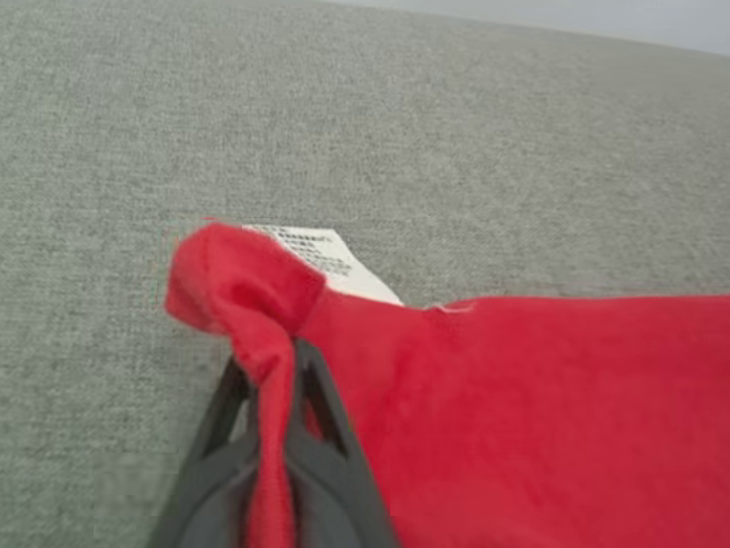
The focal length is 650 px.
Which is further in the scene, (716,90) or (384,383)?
(716,90)

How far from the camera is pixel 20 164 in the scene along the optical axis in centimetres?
14.8

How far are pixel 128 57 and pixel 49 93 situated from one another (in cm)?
3.4

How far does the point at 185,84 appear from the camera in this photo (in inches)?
7.56

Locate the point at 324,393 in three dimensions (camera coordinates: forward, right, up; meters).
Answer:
(0.089, -0.006, -0.017)

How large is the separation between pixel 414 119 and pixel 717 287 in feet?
0.30

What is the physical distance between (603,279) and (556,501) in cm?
6.7

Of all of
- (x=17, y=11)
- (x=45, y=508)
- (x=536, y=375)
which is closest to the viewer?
(x=45, y=508)

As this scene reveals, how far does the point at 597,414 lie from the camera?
0.419ft

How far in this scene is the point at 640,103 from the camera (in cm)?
24.9

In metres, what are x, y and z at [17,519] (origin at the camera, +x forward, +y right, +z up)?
(0.092, -0.054, -0.038)

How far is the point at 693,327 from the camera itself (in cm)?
14.8

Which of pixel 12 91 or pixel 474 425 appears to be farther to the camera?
pixel 12 91

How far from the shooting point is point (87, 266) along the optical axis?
130 millimetres

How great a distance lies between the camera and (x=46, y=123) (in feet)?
0.53

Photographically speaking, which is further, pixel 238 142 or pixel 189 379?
pixel 238 142

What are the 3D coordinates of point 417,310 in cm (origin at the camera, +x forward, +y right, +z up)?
(13.5, 1.0, -0.8)

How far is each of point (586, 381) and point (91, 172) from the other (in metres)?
0.12

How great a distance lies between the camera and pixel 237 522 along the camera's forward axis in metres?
0.07

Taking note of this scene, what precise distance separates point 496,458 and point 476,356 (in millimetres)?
21

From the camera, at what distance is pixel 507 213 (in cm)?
17.5

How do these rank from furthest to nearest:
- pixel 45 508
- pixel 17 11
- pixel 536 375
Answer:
pixel 17 11, pixel 536 375, pixel 45 508

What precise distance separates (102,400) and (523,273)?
0.10m
